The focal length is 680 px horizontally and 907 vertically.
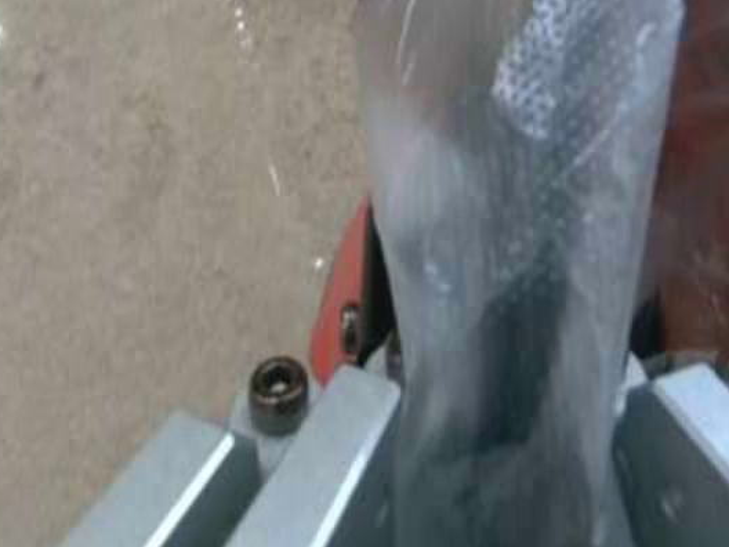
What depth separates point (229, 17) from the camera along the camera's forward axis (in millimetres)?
445

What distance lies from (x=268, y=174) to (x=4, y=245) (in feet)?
0.51

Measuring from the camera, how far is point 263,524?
73mm

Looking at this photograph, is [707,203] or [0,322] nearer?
[707,203]

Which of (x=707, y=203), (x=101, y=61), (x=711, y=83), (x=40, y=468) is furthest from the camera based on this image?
(x=101, y=61)

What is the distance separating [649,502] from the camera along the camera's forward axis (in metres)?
0.09

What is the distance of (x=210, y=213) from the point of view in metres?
0.42

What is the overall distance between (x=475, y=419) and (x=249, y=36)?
390mm

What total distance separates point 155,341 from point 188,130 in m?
0.10

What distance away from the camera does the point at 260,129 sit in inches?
17.10

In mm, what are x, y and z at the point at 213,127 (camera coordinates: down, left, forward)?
(-70, 96, 430)

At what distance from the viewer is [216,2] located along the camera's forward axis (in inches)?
17.56

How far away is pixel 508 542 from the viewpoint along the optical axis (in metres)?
0.09

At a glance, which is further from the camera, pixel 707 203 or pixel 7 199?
pixel 7 199

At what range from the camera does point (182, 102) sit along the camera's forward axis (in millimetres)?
431

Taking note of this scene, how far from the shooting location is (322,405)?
0.289 ft

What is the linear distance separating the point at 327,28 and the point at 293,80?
0.04 meters

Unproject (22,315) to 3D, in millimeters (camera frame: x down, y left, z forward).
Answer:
(17, 193, 395)

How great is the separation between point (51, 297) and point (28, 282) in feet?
0.05

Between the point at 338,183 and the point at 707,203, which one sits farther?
the point at 338,183

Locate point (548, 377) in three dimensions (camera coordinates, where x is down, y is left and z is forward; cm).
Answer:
(1.0, -2.3, 8.5)

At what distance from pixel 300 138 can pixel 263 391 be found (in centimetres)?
34.8

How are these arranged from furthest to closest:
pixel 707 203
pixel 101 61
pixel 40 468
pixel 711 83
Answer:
pixel 101 61, pixel 40 468, pixel 707 203, pixel 711 83
